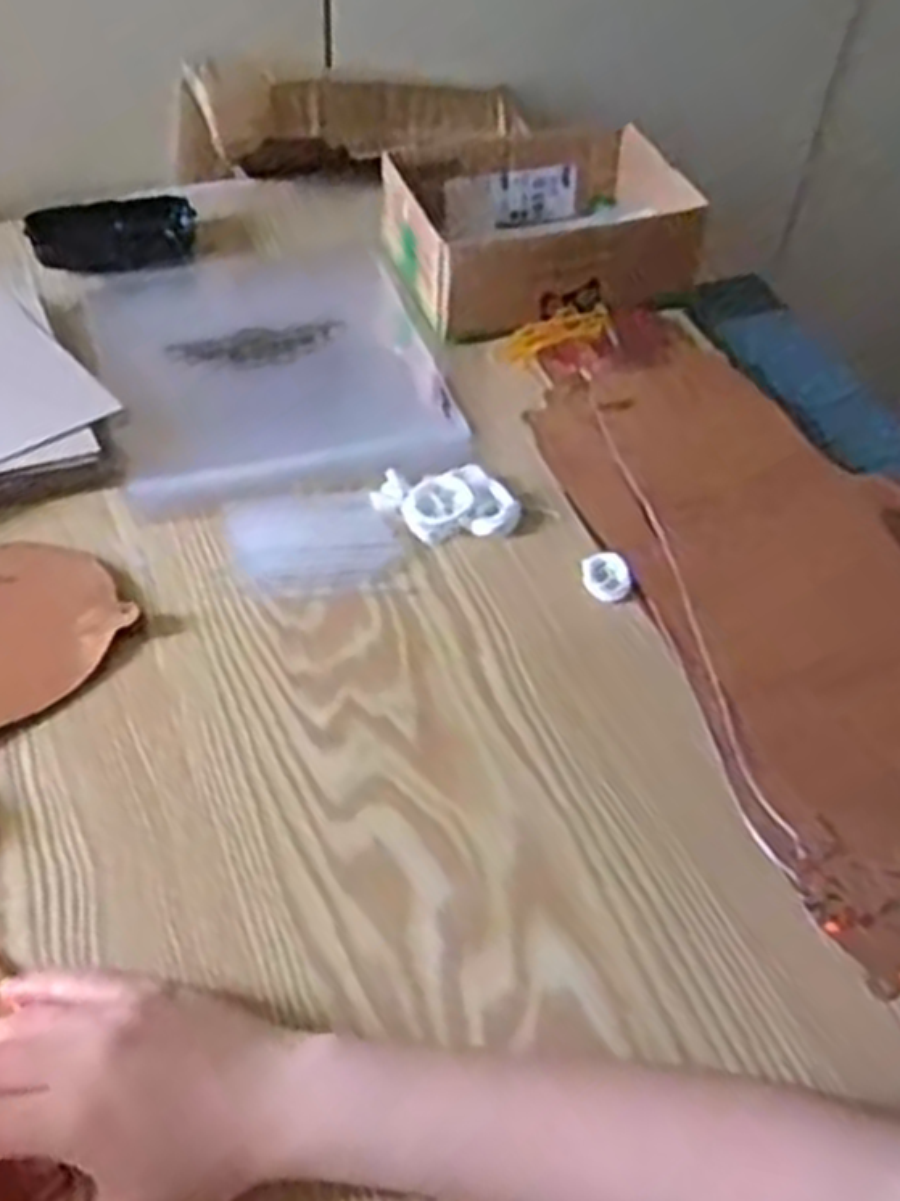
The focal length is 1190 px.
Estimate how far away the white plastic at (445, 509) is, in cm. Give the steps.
Opposite edges: (372, 508), (517, 499)
True size ≈ 8.0 cm
Size in the image = √((517 − 372)² + (508 − 499)²) = 145 px
Depth = focal length × true size / size in the image = 1190 × 8.0 / 145 = 65.7 cm
